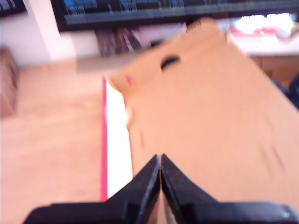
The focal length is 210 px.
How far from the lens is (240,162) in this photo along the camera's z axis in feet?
0.681

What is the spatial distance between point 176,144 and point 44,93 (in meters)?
0.286

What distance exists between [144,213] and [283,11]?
1.541 feet

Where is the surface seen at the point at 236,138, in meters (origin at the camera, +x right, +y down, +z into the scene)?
(0.086, 0.023, 0.224)

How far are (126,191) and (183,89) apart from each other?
0.800 ft

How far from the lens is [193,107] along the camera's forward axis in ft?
0.922

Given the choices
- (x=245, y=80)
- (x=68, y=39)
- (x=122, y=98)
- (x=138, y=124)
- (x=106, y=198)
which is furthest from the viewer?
(x=68, y=39)

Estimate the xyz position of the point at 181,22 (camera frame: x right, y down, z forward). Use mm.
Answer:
(46, -165, 373)

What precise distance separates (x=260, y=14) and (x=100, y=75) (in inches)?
13.11

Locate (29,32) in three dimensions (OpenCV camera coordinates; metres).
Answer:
(-0.249, -0.167, 0.421)

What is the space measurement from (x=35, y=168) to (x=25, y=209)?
0.056 metres

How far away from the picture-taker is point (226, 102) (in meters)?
0.259

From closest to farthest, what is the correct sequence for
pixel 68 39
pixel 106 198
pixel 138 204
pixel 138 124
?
pixel 138 204
pixel 106 198
pixel 138 124
pixel 68 39

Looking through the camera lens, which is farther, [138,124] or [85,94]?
[85,94]

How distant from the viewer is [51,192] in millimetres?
265

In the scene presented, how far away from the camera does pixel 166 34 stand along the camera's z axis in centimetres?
51.7

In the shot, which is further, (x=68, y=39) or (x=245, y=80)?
(x=68, y=39)

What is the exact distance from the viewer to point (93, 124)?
349 millimetres

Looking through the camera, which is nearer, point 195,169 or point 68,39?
point 195,169

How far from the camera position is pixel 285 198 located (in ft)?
0.568

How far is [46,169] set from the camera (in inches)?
11.32

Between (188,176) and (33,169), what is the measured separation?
20.9 cm

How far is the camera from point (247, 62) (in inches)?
10.98
